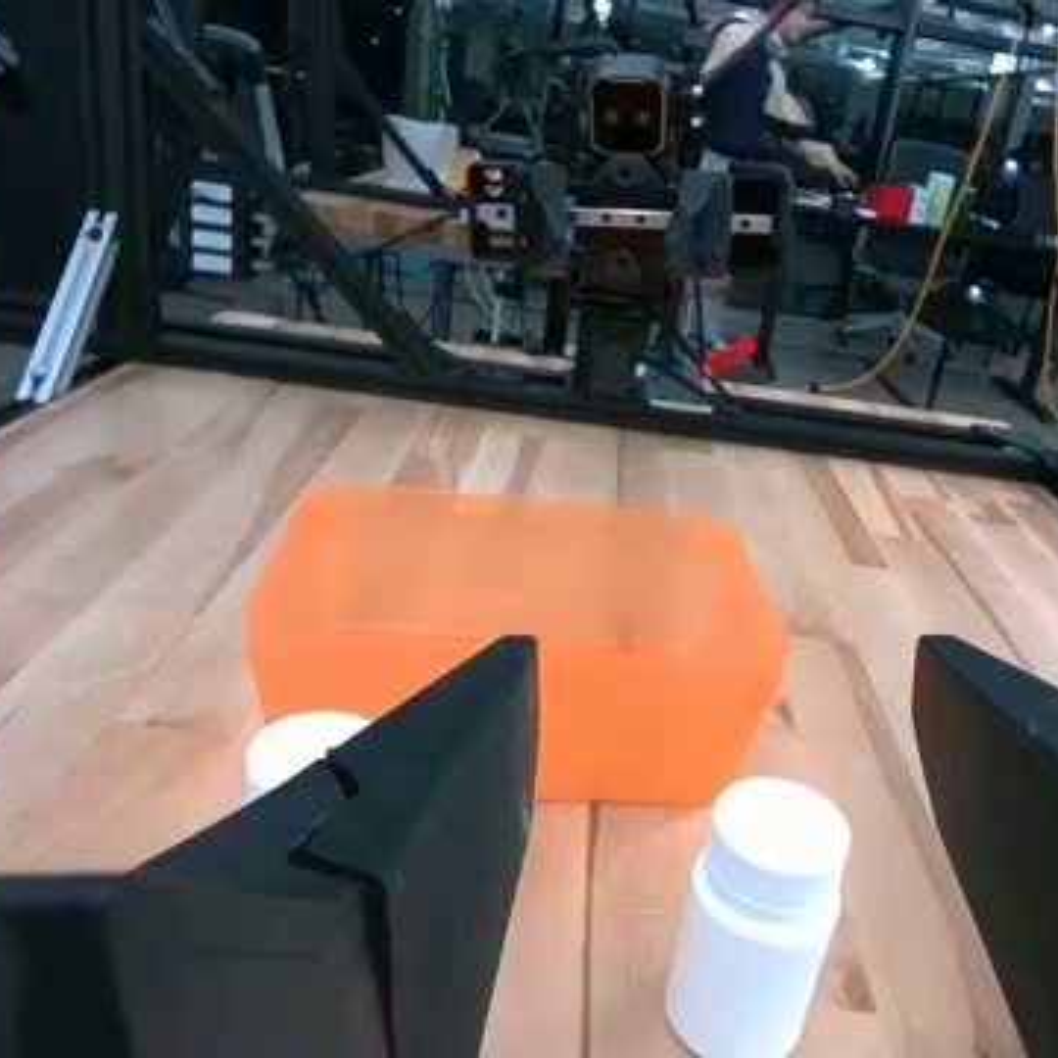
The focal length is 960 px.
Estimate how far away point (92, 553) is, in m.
0.45
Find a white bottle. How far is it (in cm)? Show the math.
Location: (771, 865)
Endpoints: (688, 906), (829, 936)
Size in the image = √((829 - 688)² + (936 - 906)²) = 144 px
True size ≈ 3.6 cm
Distance = focal length × true size / size in the image = 960 × 3.6 / 144 = 24.0 cm
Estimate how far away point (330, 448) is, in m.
0.62
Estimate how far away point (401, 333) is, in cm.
72.0
